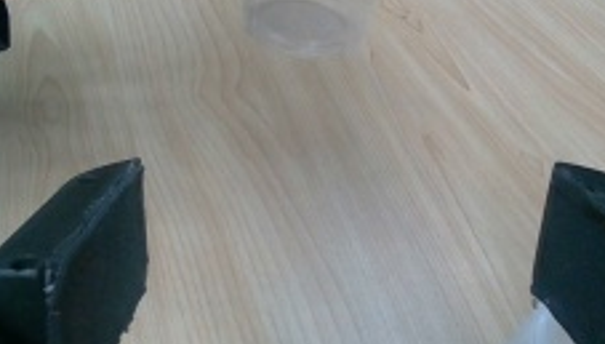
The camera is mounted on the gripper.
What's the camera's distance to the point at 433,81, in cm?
41.8

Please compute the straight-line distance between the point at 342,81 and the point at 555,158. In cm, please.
14.9

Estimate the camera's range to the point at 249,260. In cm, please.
30.3

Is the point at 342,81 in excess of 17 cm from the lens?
Yes.

